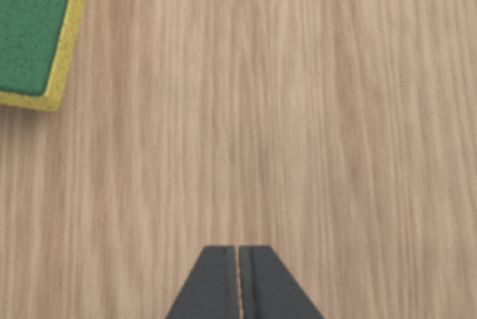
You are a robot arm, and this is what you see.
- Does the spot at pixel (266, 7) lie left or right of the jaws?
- Easy: right.
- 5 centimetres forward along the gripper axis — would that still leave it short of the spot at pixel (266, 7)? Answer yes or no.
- Yes.
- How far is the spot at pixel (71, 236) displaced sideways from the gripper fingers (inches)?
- It's 2.0 inches to the left.
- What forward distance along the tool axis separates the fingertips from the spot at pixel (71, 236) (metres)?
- I'd say 0.054 metres.
